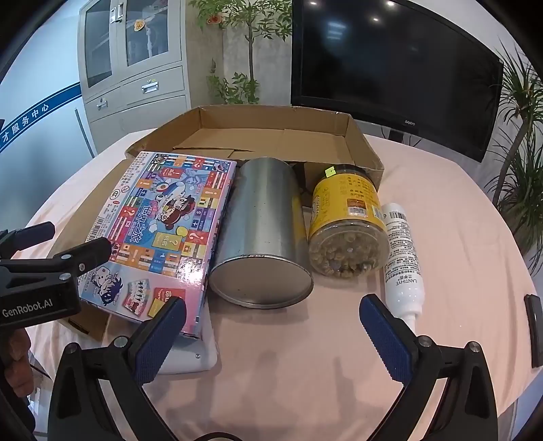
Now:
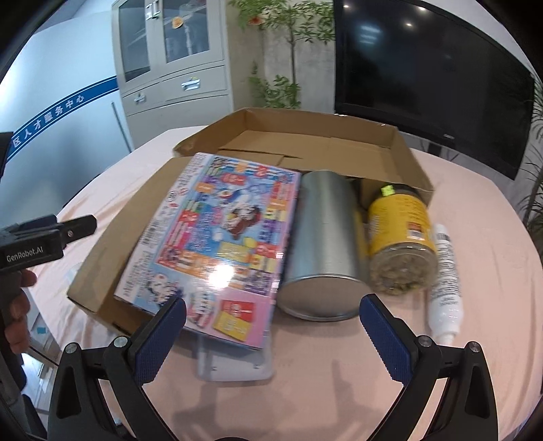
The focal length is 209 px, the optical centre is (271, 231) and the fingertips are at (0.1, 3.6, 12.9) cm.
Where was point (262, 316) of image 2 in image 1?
[193, 302]
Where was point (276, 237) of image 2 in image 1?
[208, 224]
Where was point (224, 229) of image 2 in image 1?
[159, 221]
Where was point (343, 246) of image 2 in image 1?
[277, 228]
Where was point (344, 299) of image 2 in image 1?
[282, 283]
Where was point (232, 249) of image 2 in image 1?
[165, 239]
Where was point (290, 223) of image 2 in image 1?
[221, 210]
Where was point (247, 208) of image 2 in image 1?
[181, 198]
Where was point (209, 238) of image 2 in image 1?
[146, 230]
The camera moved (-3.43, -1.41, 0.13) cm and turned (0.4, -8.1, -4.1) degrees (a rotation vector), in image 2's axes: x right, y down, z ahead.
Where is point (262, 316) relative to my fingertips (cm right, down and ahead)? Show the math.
In image 1: (193, 302)
Lens distortion: too large to triangulate
Depth by eye ≈ 14.4 cm
Right of the camera ≈ -0.6 cm
Down from the camera ≈ 6.2 cm
From the fingertips = (right, down, depth) − fingertips = (-0.6, 6.2, 14.4) − (0.1, 3.6, 12.9) = (-0.7, 2.6, 1.5) cm
Would the fingertips close on that exact spot? no
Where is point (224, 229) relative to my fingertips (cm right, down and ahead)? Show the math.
In image 1: (159, 221)
Lens distortion: too large to triangulate
Depth by eye ≈ 18.1 cm
Right of the camera = (x − centre x) × depth / focal length = (224 − 271) × 18.1 / 209 = -4.1 cm
Down from the camera = (y − centre y) × depth / focal length = (229 − 231) × 18.1 / 209 = -0.2 cm
From the fingertips = (right, down, depth) − fingertips = (-4.1, -0.2, 18.1) − (0.1, 3.6, 12.9) = (-4.2, -3.8, 5.2) cm
Would the fingertips close on that exact spot? no
